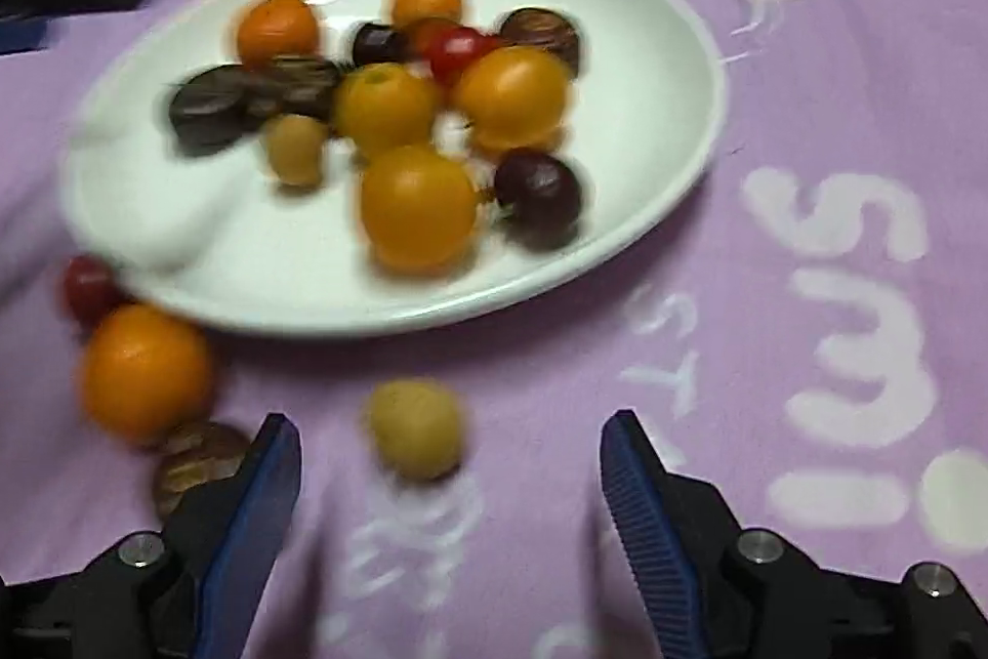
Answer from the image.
If this photo were rotated 180 degrees, would the dark mangosteen end up left of centre? Answer: no
To hold on to the red tomato @ [85, 286] with a single half-width crop, which side should I cut away, left or right? Answer: right
To get the dark mangosteen sharp after focusing on the small tan longan @ [296, 147], would the focus have to move closer in? Answer: yes
Turned a quarter turn clockwise, would the loose tan longan @ [413, 427] sit above the dark mangosteen in the picture? Answer: no
Were the photo reflected across its horizontal midline, where would the small tan longan @ [296, 147] end up, right or left? Answer: left
